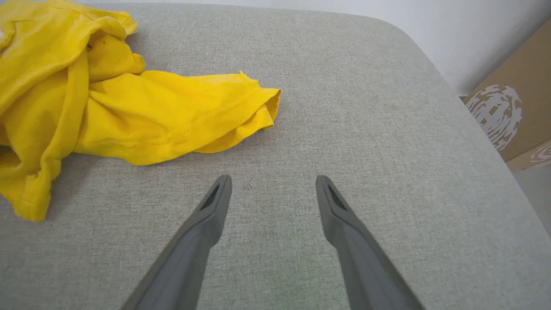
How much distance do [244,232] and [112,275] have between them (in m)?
0.08

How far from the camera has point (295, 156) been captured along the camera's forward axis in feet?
0.56

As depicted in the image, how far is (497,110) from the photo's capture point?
21.94 inches

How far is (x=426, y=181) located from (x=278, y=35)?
23.4cm

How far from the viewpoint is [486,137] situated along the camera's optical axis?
0.22m

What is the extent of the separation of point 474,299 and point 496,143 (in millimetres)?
645

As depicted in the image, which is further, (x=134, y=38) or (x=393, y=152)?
(x=134, y=38)

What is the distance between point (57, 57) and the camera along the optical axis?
127mm

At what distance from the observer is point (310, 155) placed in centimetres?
17.2

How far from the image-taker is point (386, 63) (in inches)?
10.63

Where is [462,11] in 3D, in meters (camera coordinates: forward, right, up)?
(0.484, 0.456, 0.348)

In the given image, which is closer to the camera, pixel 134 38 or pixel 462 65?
pixel 134 38

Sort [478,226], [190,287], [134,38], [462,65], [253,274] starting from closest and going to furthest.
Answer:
[190,287]
[253,274]
[478,226]
[134,38]
[462,65]

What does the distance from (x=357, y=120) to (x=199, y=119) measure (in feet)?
0.46

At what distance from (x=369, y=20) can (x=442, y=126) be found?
24.3 centimetres

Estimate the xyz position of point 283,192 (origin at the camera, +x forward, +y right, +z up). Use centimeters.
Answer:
(15.5, 0.7, -2.8)

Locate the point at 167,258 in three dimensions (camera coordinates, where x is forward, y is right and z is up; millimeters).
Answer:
(61, -31, -30)

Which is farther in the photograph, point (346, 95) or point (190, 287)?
point (346, 95)

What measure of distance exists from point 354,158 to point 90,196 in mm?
195

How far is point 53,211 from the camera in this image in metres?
0.13

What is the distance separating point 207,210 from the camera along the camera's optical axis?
8.0cm

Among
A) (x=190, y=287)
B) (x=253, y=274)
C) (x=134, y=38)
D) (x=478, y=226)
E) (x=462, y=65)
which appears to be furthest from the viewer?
(x=462, y=65)

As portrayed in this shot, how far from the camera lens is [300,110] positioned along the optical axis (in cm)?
19.6
